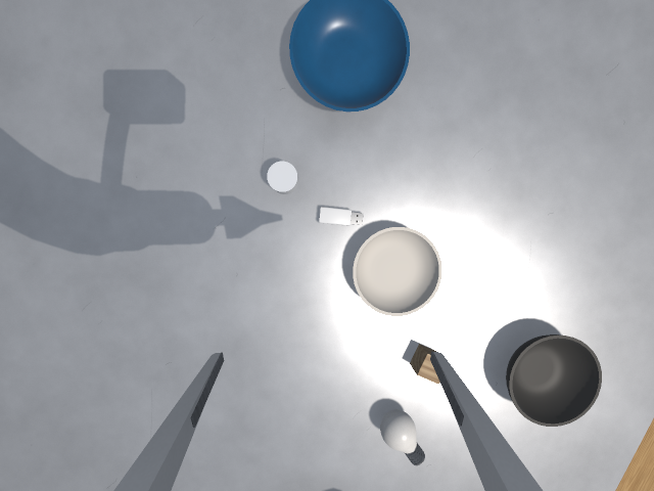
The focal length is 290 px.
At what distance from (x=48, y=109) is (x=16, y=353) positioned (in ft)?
0.796

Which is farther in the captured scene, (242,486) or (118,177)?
(242,486)

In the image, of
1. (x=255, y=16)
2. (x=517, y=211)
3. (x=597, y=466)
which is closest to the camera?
(x=255, y=16)

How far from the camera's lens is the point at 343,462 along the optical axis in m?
0.313

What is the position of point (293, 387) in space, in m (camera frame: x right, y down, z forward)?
(-0.035, 0.149, 0.305)

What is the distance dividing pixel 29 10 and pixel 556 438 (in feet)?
2.239

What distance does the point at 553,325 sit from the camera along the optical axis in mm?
309

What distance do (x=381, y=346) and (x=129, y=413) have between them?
271 millimetres

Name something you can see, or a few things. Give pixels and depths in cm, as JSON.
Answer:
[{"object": "block", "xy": [424, 363], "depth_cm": 28.3}, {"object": "plug", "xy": [339, 216], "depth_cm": 28.5}, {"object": "bulb", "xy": [402, 435], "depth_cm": 27.7}, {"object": "bowl", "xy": [398, 271], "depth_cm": 29.5}, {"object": "cylinder", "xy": [283, 177], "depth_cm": 26.6}]

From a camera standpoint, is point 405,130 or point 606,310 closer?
point 405,130

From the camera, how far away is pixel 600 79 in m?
0.291

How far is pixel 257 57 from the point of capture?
0.279 metres

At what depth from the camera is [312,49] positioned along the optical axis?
10.74 inches

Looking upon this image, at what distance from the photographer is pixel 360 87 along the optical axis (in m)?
0.280

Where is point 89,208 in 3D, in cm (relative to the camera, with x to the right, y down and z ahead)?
(-23.3, -3.7, 28.4)

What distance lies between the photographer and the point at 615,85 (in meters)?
0.292

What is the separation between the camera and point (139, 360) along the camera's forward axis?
0.297m

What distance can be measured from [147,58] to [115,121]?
0.218 feet
